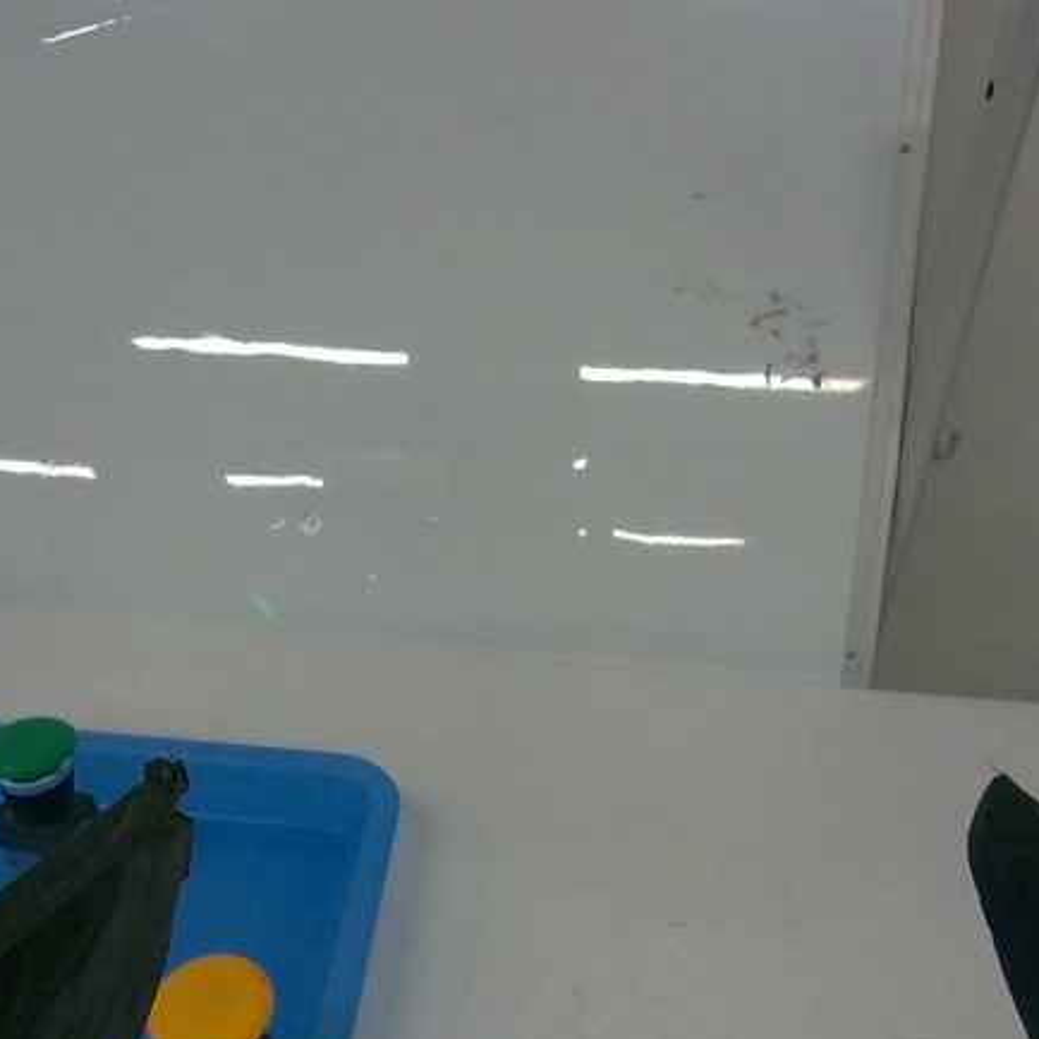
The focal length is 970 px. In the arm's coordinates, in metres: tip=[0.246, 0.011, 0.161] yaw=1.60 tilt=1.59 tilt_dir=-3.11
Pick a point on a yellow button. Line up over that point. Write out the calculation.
Yellow button: pixel (209, 1013)
Spot straight below the gripper: below the picture
Error right in the picture ≈ -0.089 m
Error up in the picture ≈ 0.122 m
Picture right, in the arm's axes = (cos(yaw), sin(yaw)) = (cos(1.60), sin(1.60)) = (-0.029, 1.000)
Picture up, in the arm's axes = (-sin(yaw), cos(yaw)) = (-1.000, -0.029)
Move = error right × picture right + error up × picture up = -0.089 × (-0.029, 1.000) + 0.122 × (-1.000, -0.029) = (-0.119, -0.093) m
New position = tip + move = (0.246, 0.011) + (-0.119, -0.093) = (0.127, -0.082) m
Distance to move = √((-0.119)² + (-0.093)²) = 0.151 m
Lined up to begin with (within 0.02 m)? 0.151 ≥ 0.02, so no
